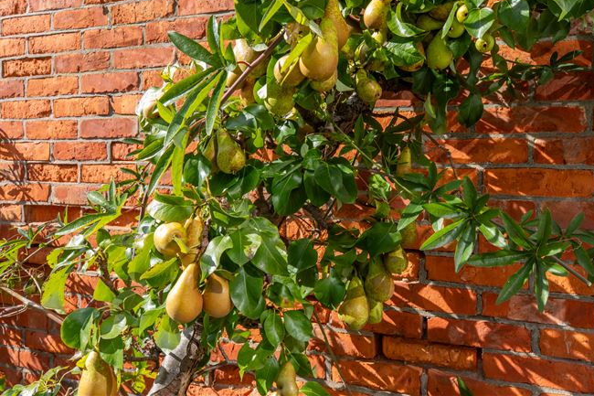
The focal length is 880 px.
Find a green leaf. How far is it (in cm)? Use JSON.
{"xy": [78, 327], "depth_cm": 146.1}
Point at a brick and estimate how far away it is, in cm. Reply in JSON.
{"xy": [540, 372], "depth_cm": 181.3}
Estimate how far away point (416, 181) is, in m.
1.513
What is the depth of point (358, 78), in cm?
149.2
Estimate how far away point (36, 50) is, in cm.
231.0
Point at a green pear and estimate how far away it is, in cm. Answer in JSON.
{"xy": [321, 54], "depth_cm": 119.0}
